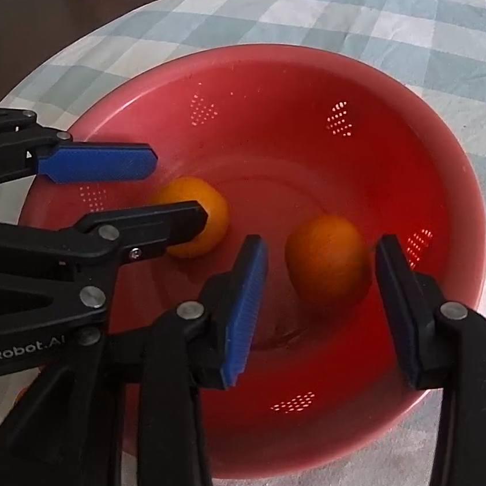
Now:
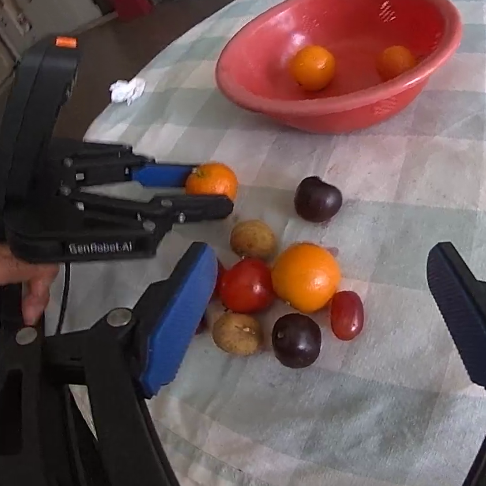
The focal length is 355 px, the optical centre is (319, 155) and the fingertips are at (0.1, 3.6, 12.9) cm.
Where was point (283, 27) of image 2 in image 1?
[159, 110]
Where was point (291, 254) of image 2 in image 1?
out of view
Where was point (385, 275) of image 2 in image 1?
out of view
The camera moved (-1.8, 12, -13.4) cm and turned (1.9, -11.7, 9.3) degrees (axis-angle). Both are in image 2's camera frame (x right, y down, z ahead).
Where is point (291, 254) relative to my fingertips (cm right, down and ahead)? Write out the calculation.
In image 1: out of view, so can't triangulate
Depth by eye: about 18.3 cm
Right of the camera: about -1.5 cm
Down from the camera: about 5.3 cm
Offset = (right, down, depth) - fingertips = (-1.5, 5.3, 18.3) - (0.1, 3.6, 12.9) = (-1.6, 1.7, 5.4) cm
Would closing now pinch that exact spot? no
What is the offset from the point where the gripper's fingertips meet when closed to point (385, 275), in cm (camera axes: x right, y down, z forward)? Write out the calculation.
In image 1: out of view, so can't triangulate
Depth by eye: about 19.0 cm
Right of the camera: about 3.8 cm
Down from the camera: about 6.8 cm
Offset = (right, down, depth) - fingertips = (3.8, 6.8, 19.0) - (0.1, 3.6, 12.9) = (3.7, 3.2, 6.1) cm
Would closing now pinch that exact spot? no
